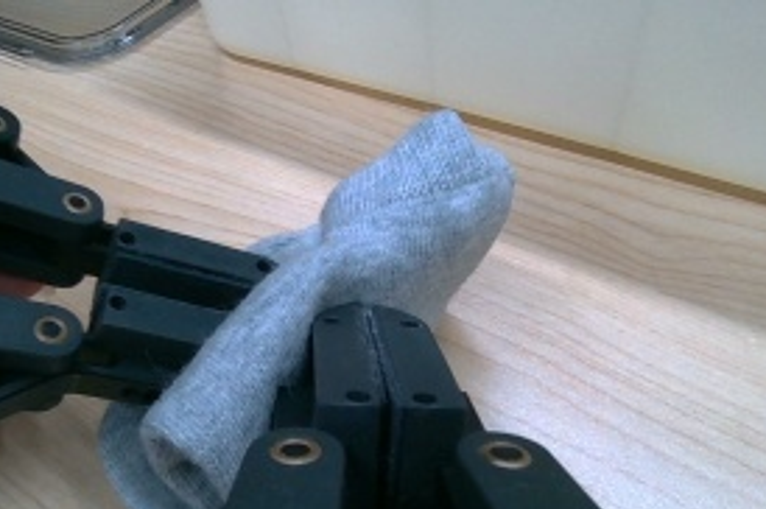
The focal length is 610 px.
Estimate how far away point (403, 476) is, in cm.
7.3
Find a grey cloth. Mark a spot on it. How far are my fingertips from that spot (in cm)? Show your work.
Where the fingertips would meet: pixel (362, 370), depth ~ 11.2 cm
Grey cloth: pixel (392, 250), depth ~ 9.0 cm
Ahead = object depth - fingertip depth = 9.0 - 11.2 = -2.2 cm
Right of the fingertips ~ 0.3 cm
Down from the fingertips ~ -1.9 cm
Total distance = sqrt(ahead**2 + right**2 + down**2) = sqrt((-2.2)**2 + 0.3**2 + (-1.9)**2) = 2.9 cm
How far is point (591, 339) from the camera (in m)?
0.14
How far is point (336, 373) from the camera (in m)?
0.08
